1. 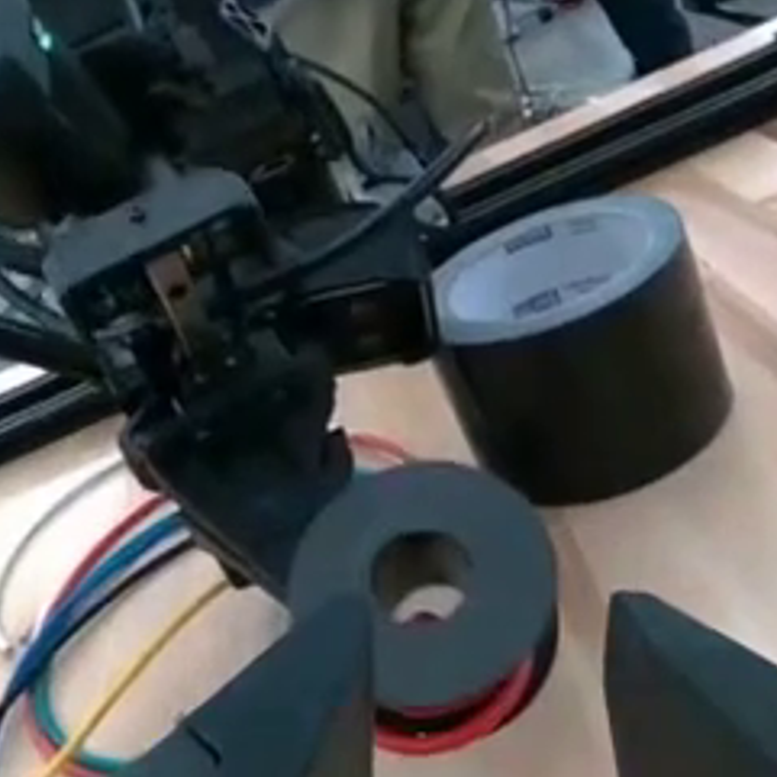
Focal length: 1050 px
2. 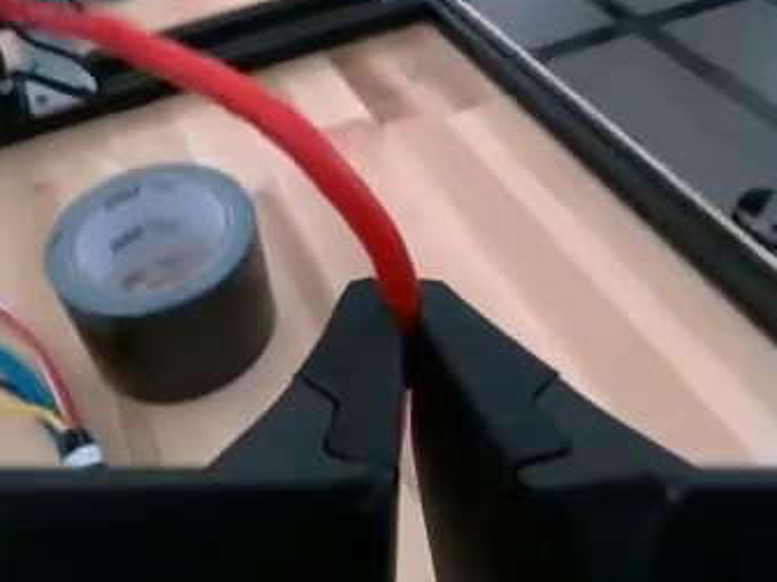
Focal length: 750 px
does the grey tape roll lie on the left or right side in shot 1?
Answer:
right
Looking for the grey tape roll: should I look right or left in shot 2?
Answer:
left
